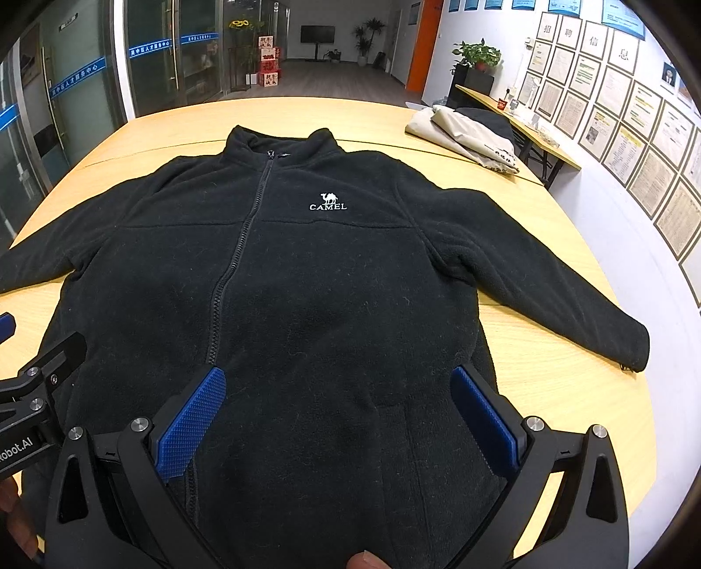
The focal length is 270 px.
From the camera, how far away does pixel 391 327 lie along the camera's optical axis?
0.251 meters

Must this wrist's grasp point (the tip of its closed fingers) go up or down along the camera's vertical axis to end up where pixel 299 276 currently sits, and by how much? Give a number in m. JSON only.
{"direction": "up", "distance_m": 0.051}

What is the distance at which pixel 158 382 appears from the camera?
7.49 inches

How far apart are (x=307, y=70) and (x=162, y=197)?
579.9 cm

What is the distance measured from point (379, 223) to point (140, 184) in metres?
0.426

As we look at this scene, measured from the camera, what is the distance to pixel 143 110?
1573 millimetres

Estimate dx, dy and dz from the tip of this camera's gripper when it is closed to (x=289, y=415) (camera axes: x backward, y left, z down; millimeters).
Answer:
(-64, 40, 61)

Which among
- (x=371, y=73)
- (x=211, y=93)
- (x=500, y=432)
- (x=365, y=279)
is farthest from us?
(x=371, y=73)

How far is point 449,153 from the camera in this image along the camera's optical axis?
56.4 cm

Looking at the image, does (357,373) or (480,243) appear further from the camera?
(480,243)

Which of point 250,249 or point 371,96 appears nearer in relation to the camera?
point 250,249

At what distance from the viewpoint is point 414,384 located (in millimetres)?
218

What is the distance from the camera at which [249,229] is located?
0.316 meters

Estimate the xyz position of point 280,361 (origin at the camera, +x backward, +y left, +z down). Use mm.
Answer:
(-221, 51, 60)

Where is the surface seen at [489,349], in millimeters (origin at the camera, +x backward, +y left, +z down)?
(-247, -156, 62)

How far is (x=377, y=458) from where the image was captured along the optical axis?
177mm

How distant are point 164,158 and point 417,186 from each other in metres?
0.525

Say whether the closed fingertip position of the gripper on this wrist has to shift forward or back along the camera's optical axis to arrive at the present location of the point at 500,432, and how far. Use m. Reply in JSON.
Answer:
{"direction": "back", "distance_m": 0.065}

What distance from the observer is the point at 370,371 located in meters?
0.222

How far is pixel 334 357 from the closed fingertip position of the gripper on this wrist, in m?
0.099

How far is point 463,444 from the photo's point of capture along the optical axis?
18.7 cm

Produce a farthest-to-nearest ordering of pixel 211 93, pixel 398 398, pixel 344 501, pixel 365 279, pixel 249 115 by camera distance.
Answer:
pixel 211 93 > pixel 249 115 > pixel 365 279 > pixel 398 398 > pixel 344 501

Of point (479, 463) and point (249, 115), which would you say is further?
point (249, 115)

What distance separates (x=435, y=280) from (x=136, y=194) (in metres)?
0.491

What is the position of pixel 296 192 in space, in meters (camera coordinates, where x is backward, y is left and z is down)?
(-0.366, 0.062, -0.140)

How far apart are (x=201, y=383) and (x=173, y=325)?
0.177 metres

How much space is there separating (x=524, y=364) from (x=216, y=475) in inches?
12.79
